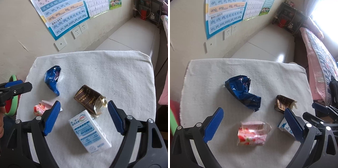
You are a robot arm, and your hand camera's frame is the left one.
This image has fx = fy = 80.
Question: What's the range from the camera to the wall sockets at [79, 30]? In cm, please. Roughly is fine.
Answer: Looks like 58 cm.

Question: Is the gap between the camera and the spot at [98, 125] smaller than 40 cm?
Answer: Yes

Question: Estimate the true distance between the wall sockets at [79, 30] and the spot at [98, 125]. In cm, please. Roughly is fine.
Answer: They're about 70 cm apart.

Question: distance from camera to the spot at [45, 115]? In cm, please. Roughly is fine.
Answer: It's 8 cm away.

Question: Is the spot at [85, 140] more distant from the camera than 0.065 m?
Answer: Yes

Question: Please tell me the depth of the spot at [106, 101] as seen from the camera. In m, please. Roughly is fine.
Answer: Depth: 0.20 m.

